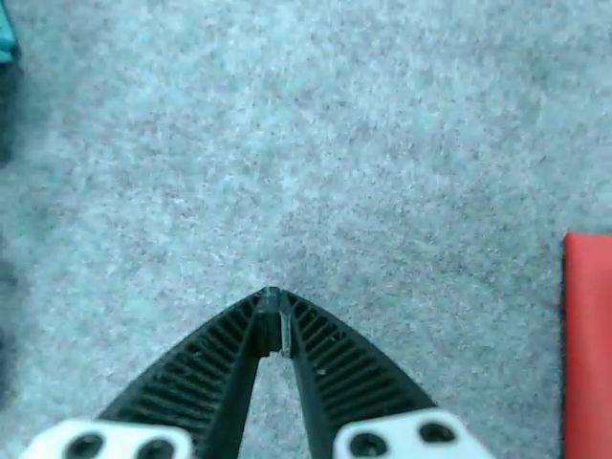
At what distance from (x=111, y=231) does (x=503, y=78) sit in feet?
0.429

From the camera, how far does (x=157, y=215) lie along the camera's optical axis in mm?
134

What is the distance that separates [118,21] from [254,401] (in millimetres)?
124

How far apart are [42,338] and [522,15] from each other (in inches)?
7.08

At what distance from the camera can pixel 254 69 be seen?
134 mm

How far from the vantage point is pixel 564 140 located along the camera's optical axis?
13.9 centimetres

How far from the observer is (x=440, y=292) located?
0.459ft

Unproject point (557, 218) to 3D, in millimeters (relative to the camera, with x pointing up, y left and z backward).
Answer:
(2, -84, -141)

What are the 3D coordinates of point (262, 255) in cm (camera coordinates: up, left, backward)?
(-1.0, 1.1, -13.7)

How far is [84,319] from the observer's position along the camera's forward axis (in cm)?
13.5

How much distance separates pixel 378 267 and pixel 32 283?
0.350 feet

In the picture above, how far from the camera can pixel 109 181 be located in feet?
0.437

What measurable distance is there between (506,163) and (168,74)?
109mm

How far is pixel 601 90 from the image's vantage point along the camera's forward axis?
5.48 inches

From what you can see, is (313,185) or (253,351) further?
(313,185)

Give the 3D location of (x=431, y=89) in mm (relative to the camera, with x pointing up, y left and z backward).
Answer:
(42, -42, -137)

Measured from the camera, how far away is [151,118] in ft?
0.436

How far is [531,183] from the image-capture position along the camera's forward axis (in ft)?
0.458

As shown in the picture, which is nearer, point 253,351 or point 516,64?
point 253,351

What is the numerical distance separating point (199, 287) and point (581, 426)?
0.417 ft

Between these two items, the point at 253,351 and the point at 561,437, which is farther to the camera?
the point at 561,437
